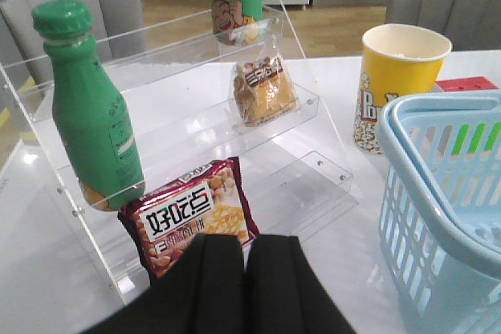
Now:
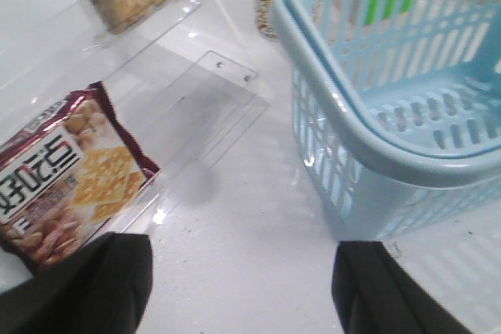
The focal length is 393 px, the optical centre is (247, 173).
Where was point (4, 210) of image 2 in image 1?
[154, 232]
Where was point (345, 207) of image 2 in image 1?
[423, 301]
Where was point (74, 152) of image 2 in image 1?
[208, 202]
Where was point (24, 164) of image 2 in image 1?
[176, 202]
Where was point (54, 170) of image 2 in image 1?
[193, 212]
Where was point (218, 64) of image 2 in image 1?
[319, 162]
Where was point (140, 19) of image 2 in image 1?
[270, 119]
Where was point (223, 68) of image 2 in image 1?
[322, 166]
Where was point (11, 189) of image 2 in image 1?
[163, 218]
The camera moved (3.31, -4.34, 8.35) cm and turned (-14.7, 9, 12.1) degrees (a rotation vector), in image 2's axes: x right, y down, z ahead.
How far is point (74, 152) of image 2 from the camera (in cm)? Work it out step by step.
In image 1: (208, 202)
Lens distortion: small
Without the rotation = (208, 202) rotated by (14.7, -9, -12.1) degrees = (140, 115)
Disparity in x = 140 - 74 = 66 px
Pixels from centre = 140 - 247 = -107 px
Depth = (focal length * move right - pixels from centre * move ahead) / disparity = (393 * 3.31 - (-107) * 8.35) / 66 = (1300.83 - (-893.45)) / 66 = 2194.28 / 66 = 33.2 cm
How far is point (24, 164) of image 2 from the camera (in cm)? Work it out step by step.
In image 1: (176, 202)
Lens distortion: small
Without the rotation = (176, 202) rotated by (14.7, -9, -12.1) degrees = (106, 122)
Disparity in x = 106 - 24 = 82 px
Pixels from centre = 106 - 247 = -141 px
Depth = (focal length * move right - pixels from centre * move ahead) / disparity = (393 * 3.31 - (-141) * 8.35) / 82 = (1300.83 - (-1177.35)) / 82 = 2478.18 / 82 = 30.2 cm
